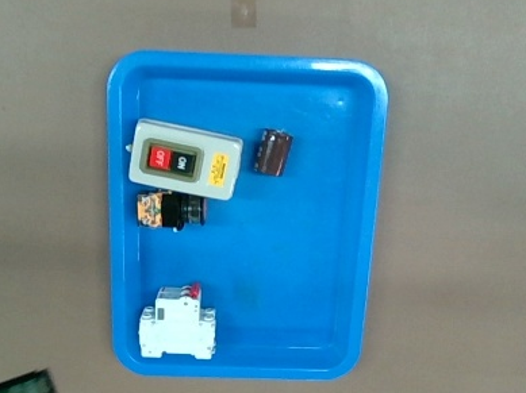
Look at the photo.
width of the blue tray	26.2 centimeters.
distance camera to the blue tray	56.0 centimeters.
